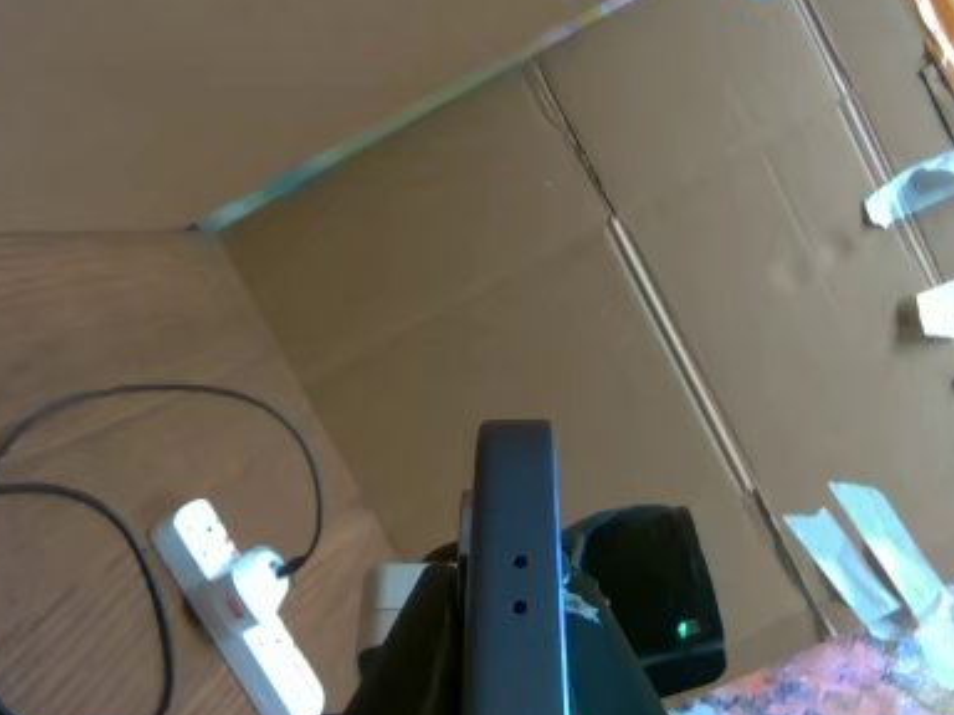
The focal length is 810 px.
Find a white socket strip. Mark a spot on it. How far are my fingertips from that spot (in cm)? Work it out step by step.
Where the fingertips would meet: pixel (515, 607), depth ≈ 9.5 cm
White socket strip: pixel (232, 604), depth ≈ 61.6 cm
Ahead = object depth - fingertip depth = 61.6 - 9.5 = 52.1 cm
Right of the fingertips ≈ -22.2 cm
Down from the fingertips ≈ 18.3 cm
Distance = sqrt(ahead^2 + right^2 + down^2) = sqrt(52.1^2 + (-22.2)^2 + 18.3^2) = 59.5 cm
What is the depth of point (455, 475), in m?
1.028
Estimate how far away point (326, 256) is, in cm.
100.8
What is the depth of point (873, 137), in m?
0.944
